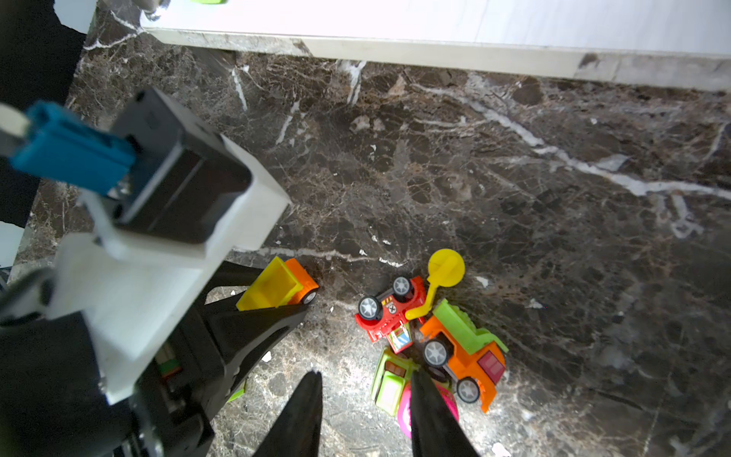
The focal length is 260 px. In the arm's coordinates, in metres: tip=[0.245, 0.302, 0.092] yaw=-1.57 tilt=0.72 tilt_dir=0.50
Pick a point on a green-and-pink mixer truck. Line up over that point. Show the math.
Green-and-pink mixer truck: pixel (390, 385)
Spot straight below the gripper: (403, 343)
Error right in the picture ≈ -0.006 m
Error up in the picture ≈ -0.020 m
Picture right, in the arm's axes = (cos(yaw), sin(yaw)) = (cos(-1.57), sin(-1.57)) = (0.001, -1.000)
Picture up, in the arm's axes = (-sin(yaw), cos(yaw)) = (1.000, 0.001)
Move = error right * picture right + error up * picture up = -0.006 * (0.001, -1.000) + (-0.020) * (1.000, 0.001) = (-0.020, 0.006) m
Target = tip + move = (0.245, 0.302) + (-0.020, 0.006) = (0.225, 0.308) m
Distance to move = sqrt((-0.020)^2 + 0.006^2) = 0.021 m
Already lined up (within 0.02 m)? 0.021 >= 0.02, so no
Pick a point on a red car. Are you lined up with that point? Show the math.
Red car: pixel (390, 312)
Spot straight below the gripper: (403, 343)
Error right in the picture ≈ -0.006 m
Error up in the picture ≈ 0.017 m
Picture right, in the arm's axes = (cos(yaw), sin(yaw)) = (cos(-1.57), sin(-1.57)) = (0.001, -1.000)
Picture up, in the arm's axes = (-sin(yaw), cos(yaw)) = (1.000, 0.001)
Move = error right * picture right + error up * picture up = -0.006 * (0.001, -1.000) + 0.017 * (1.000, 0.001) = (0.017, 0.006) m
Target = tip + move = (0.245, 0.302) + (0.017, 0.006) = (0.262, 0.308) m
Distance to move = sqrt(0.017^2 + 0.006^2) = 0.018 m
Lined up (within 0.02 m)? 0.018 < 0.02, so yes
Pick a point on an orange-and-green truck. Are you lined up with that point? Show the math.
Orange-and-green truck: pixel (463, 348)
Spot straight below the gripper: (403, 343)
Error right in the picture ≈ 0.033 m
Error up in the picture ≈ 0.001 m
Picture right, in the arm's axes = (cos(yaw), sin(yaw)) = (cos(-1.57), sin(-1.57)) = (0.001, -1.000)
Picture up, in the arm's axes = (-sin(yaw), cos(yaw)) = (1.000, 0.001)
Move = error right * picture right + error up * picture up = 0.033 * (0.001, -1.000) + 0.001 * (1.000, 0.001) = (0.001, -0.033) m
Target = tip + move = (0.245, 0.302) + (0.001, -0.033) = (0.246, 0.269) m
Distance to move = sqrt(0.001^2 + (-0.033)^2) = 0.033 m
Lined up (within 0.02 m)? 0.033 >= 0.02, so no
